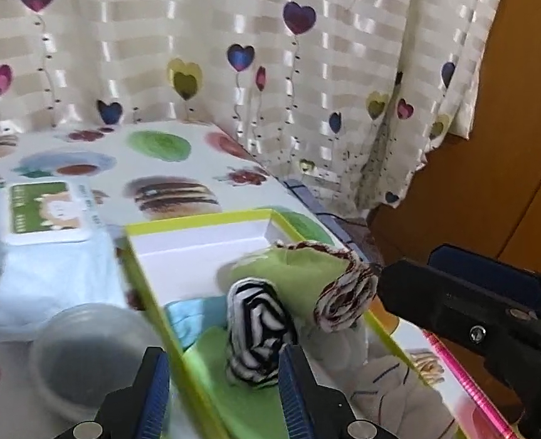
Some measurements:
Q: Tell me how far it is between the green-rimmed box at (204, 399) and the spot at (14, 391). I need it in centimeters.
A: 12.4 centimeters
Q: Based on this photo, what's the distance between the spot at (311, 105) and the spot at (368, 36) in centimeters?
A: 20.5 centimeters
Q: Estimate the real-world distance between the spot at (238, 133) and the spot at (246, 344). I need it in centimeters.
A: 52.6 centimeters
